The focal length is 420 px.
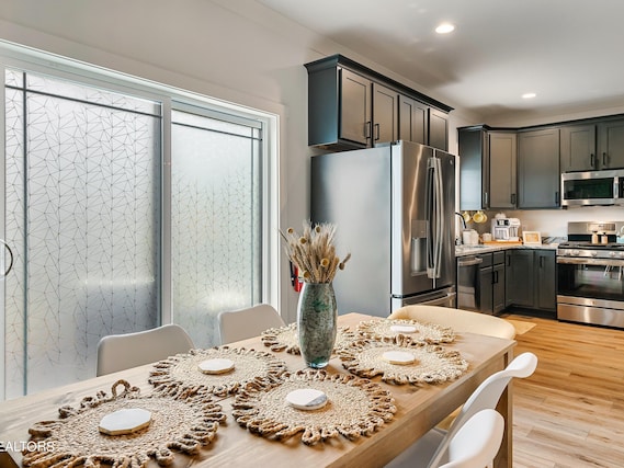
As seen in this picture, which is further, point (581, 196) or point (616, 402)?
point (581, 196)

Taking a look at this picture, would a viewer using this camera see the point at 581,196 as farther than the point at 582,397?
Yes

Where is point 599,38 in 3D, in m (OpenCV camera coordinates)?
(2.28, -1.55, 3.39)

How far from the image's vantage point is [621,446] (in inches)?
87.6

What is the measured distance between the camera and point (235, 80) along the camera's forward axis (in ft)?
9.18

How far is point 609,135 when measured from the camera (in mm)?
5054

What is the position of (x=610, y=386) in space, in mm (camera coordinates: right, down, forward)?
(2138, 1093, 3065)

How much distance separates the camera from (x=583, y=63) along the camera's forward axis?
12.9 feet

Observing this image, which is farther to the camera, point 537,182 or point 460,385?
point 537,182

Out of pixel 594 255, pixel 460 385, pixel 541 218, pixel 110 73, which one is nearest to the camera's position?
pixel 460 385

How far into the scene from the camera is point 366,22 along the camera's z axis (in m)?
3.13

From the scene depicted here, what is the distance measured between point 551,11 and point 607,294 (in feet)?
11.0

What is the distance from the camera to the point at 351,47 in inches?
142

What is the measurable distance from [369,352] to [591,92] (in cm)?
485

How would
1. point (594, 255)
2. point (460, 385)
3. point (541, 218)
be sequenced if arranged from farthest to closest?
point (541, 218) > point (594, 255) > point (460, 385)

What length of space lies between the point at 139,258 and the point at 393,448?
189cm

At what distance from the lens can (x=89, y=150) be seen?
2220 mm

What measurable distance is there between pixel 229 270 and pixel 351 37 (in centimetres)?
208

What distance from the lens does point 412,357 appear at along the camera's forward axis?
1415 millimetres

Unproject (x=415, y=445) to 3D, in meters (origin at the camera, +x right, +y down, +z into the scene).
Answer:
(0.35, 0.72, 1.45)

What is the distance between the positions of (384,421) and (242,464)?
349 mm

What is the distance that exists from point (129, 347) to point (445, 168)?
274cm

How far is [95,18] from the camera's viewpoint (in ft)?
6.94
